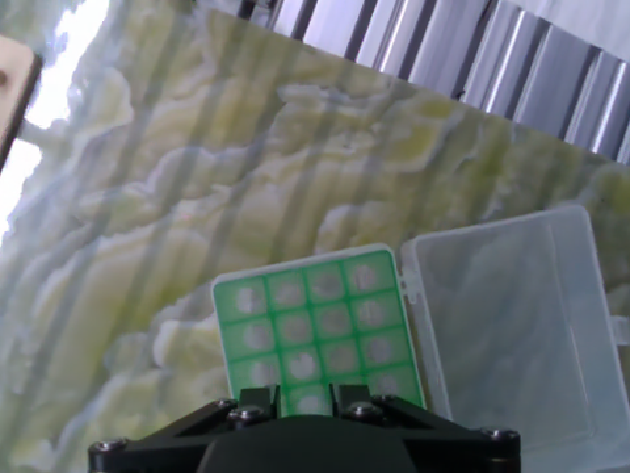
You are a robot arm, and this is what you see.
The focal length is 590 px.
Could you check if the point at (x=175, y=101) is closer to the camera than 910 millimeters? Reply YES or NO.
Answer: YES
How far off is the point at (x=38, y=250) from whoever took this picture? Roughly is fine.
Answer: That's 402 millimeters.
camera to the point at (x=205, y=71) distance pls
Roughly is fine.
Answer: About 412 millimeters from the camera.
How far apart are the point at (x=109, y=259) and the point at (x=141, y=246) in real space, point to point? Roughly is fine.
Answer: ~23 millimeters
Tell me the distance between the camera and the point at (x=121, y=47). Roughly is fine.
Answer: That's 411 millimeters.
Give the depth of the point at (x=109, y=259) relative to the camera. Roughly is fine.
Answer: I'd say 403 millimeters.
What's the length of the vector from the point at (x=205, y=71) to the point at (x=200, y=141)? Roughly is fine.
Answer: It comes to 49 millimeters.
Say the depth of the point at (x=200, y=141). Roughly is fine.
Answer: It's 409 millimeters away.
